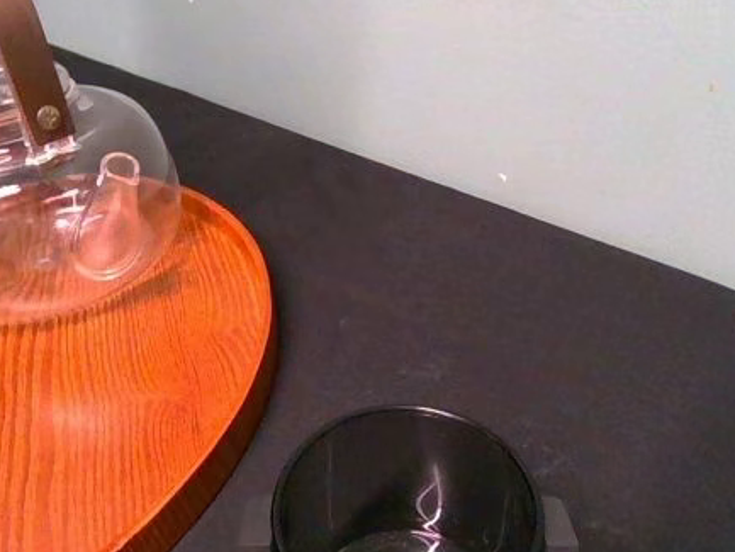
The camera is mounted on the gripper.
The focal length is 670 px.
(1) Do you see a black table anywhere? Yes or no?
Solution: yes
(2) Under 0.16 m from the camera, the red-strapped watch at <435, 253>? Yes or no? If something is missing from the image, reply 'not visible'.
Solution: not visible
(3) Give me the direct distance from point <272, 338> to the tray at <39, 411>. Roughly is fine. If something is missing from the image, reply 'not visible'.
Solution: roughly 0.10 m
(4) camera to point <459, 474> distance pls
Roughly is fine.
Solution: roughly 0.20 m
